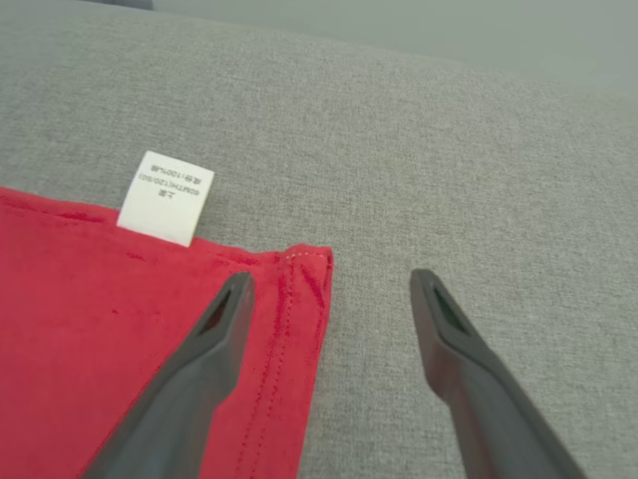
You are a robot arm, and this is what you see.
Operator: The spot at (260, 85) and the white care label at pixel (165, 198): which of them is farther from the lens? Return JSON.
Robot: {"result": "spot at (260, 85)"}
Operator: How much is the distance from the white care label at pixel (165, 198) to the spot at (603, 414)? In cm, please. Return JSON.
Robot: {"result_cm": 18.4}
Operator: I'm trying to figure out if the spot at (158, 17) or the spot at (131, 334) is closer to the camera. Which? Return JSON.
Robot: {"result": "spot at (131, 334)"}
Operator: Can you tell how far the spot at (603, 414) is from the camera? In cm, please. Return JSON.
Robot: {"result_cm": 14.7}
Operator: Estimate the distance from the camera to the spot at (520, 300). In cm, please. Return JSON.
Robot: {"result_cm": 16.8}
